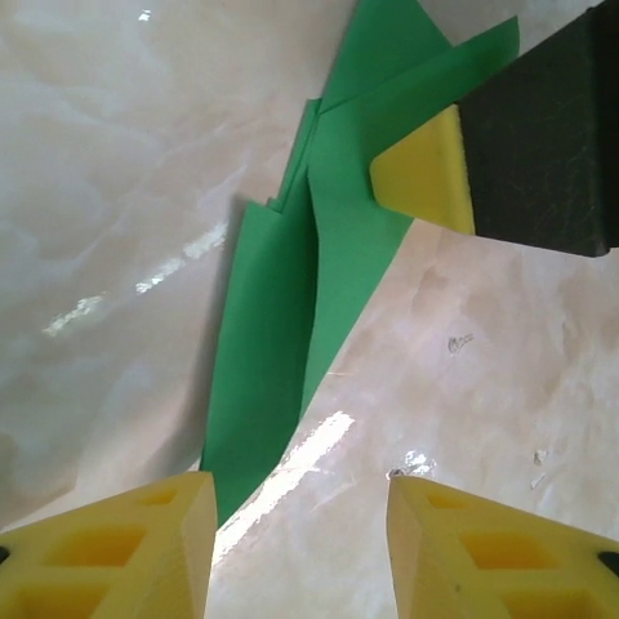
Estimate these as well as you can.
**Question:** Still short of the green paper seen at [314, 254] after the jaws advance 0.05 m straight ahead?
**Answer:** Yep

